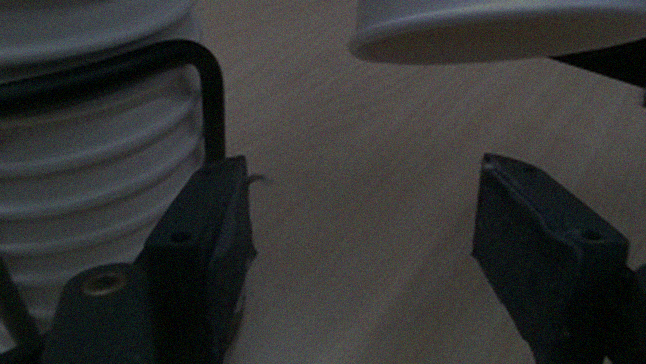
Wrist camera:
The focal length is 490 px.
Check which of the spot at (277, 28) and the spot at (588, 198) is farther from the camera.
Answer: The spot at (277, 28)
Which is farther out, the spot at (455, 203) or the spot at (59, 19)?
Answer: The spot at (455, 203)
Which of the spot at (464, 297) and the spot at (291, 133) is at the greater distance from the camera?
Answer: The spot at (291, 133)
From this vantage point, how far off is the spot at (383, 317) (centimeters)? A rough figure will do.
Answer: 21 centimetres
